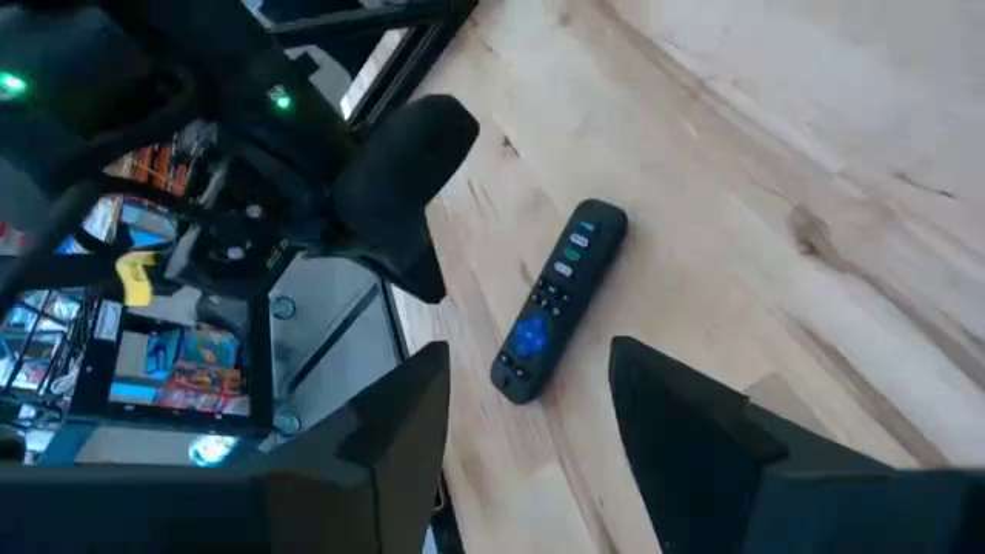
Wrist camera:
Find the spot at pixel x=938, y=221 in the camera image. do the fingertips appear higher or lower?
Lower.
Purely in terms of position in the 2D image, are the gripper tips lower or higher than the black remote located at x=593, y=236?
Lower.
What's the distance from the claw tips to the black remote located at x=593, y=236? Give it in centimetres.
21.0 centimetres.
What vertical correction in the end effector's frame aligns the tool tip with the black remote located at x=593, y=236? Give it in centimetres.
2.9 centimetres down.
